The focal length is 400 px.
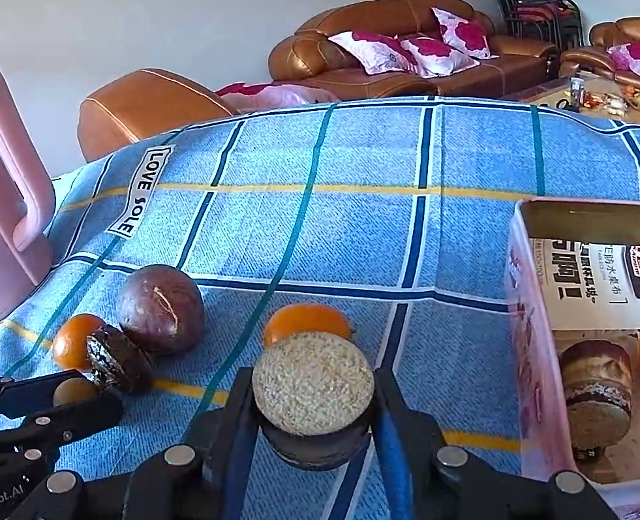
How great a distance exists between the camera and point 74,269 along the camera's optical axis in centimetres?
27.6

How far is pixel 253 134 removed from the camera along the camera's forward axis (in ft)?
1.02

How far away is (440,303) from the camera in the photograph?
0.20 meters

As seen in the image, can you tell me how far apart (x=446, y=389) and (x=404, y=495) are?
0.10 meters

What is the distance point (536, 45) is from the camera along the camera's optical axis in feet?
8.26

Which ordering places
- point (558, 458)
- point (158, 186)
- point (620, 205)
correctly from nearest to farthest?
1. point (558, 458)
2. point (620, 205)
3. point (158, 186)

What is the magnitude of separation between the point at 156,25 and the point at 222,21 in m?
0.40

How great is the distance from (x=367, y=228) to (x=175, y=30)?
2.20 meters

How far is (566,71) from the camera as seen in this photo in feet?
7.82

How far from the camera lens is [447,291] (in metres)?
0.20

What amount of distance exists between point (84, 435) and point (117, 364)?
0.128 feet

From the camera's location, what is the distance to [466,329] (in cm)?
18.3

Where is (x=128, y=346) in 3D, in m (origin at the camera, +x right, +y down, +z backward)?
(-0.091, 0.041, -0.173)

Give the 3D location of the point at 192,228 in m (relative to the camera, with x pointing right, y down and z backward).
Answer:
(-0.093, -0.024, -0.282)

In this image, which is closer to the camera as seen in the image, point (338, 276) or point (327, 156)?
point (338, 276)

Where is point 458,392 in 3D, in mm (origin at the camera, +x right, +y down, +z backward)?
(59, 56, -156)

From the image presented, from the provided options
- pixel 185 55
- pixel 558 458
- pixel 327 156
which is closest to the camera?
pixel 558 458

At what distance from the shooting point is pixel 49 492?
53 millimetres

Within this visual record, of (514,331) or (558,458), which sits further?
(514,331)

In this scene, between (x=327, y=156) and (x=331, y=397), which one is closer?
(x=331, y=397)

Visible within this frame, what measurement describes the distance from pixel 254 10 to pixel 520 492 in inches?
101.57

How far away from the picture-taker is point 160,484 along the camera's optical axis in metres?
0.06

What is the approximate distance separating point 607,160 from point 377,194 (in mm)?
162
